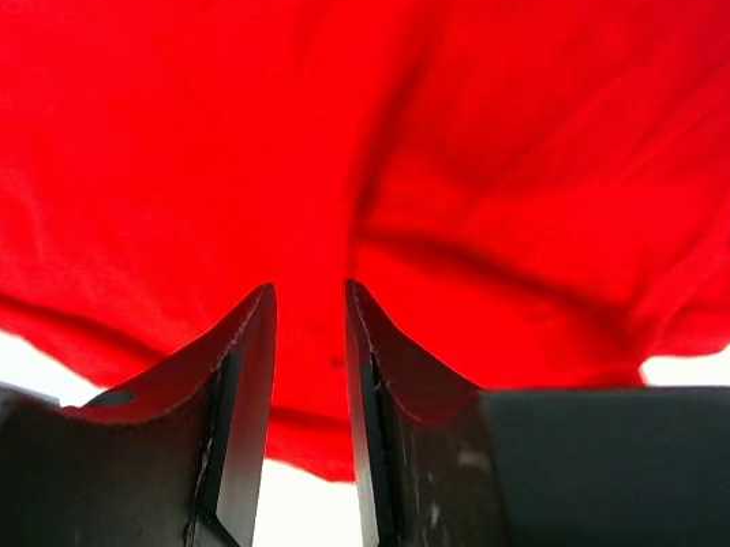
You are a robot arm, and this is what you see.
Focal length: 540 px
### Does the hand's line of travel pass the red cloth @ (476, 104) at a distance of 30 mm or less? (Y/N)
N.

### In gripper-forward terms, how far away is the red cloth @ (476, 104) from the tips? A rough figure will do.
4 cm.

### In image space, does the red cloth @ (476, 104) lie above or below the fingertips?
Above.

